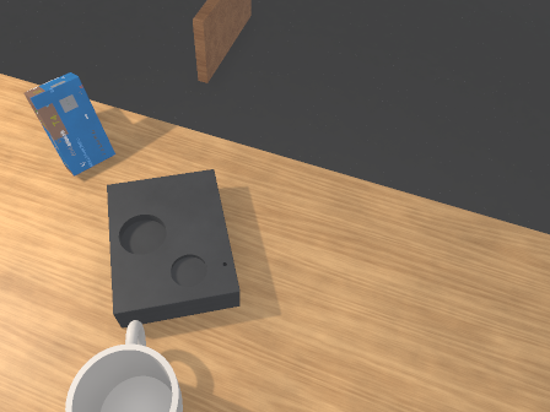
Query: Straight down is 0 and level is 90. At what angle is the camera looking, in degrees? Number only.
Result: 36
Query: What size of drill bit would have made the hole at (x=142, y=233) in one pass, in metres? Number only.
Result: 0.05
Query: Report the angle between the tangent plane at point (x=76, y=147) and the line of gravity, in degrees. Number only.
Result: 23
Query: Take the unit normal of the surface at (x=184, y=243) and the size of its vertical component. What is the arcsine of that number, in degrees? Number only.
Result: 90
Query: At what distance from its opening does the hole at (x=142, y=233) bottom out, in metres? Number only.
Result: 0.01
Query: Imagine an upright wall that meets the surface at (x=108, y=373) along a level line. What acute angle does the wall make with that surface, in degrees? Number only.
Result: 4
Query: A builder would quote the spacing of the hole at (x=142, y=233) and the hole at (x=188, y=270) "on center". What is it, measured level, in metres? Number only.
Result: 0.07
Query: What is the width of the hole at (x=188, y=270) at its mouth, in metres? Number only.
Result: 0.04
